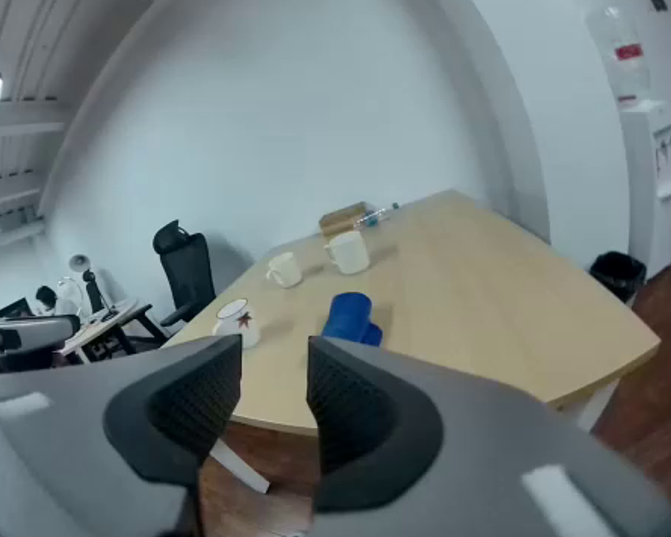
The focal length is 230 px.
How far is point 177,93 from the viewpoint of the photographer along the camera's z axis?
0.914 m

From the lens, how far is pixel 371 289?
54.1 cm

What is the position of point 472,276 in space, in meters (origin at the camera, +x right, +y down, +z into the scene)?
(0.263, 0.020, 0.432)

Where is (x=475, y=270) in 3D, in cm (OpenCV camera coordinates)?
(27.6, 1.0, 44.2)

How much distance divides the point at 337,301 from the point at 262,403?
216mm

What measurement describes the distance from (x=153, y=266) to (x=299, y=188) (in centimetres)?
149.7

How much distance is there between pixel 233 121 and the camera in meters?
0.985

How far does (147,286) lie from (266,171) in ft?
5.509

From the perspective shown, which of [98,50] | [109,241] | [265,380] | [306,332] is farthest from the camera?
[109,241]

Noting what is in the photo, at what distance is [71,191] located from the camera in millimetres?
1438

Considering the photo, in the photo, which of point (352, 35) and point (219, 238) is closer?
point (352, 35)

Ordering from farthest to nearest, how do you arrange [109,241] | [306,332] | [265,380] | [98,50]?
1. [109,241]
2. [98,50]
3. [306,332]
4. [265,380]

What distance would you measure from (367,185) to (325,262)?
488mm

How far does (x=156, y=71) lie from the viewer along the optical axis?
838 mm

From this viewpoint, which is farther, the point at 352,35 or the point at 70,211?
the point at 70,211

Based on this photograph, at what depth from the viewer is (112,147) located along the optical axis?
112.4 centimetres

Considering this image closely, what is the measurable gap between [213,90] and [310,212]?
901mm

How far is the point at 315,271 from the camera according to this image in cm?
75.0

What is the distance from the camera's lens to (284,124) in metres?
0.967

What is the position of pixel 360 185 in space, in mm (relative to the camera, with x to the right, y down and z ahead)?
(128, -389, 1053)

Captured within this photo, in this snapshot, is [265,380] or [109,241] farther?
[109,241]

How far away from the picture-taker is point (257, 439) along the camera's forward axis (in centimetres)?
32.5

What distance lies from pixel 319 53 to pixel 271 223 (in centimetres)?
91.3
